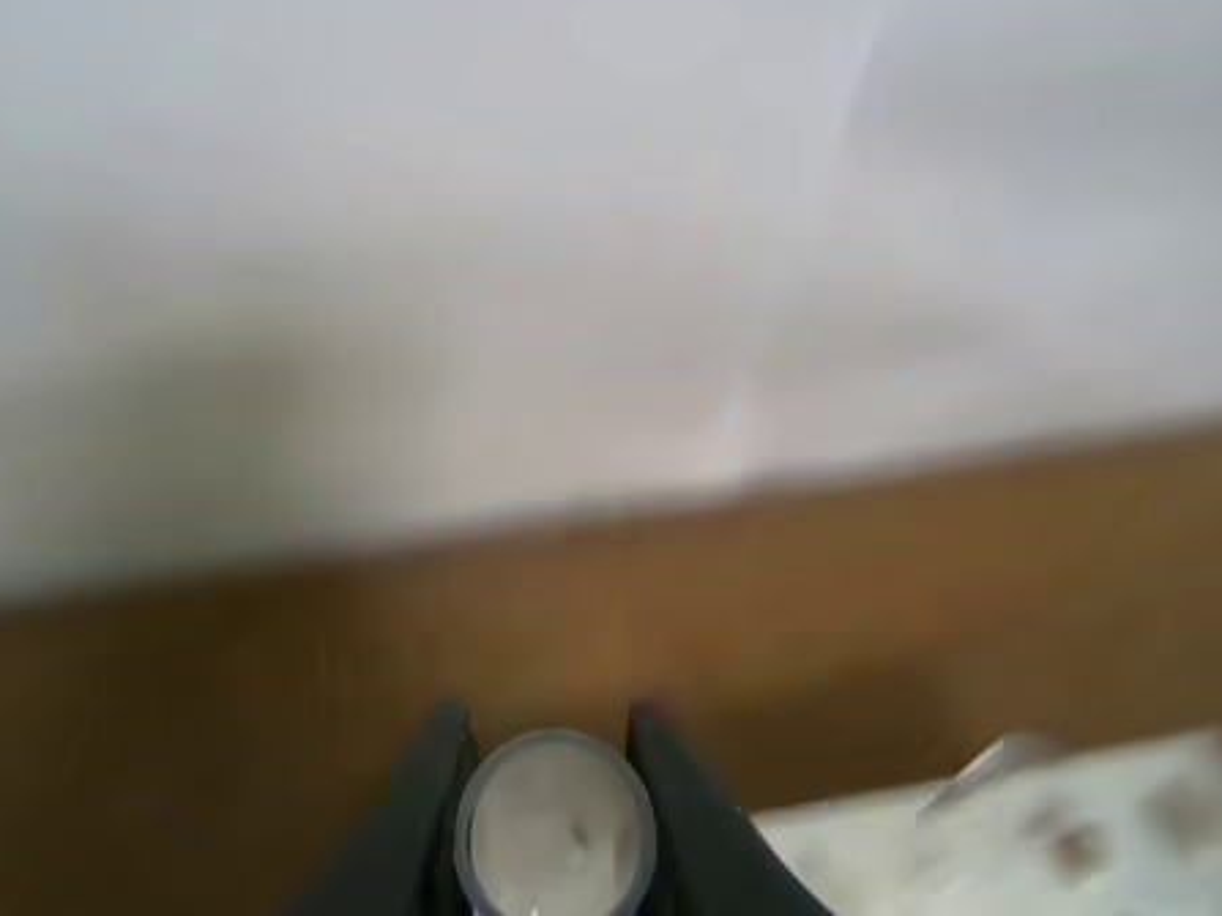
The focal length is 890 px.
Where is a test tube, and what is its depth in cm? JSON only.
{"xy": [553, 821], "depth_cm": 6.8}
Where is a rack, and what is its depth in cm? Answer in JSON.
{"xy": [1086, 807], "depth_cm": 20.2}
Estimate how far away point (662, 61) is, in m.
0.206
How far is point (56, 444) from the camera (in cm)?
25.6
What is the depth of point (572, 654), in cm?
31.1
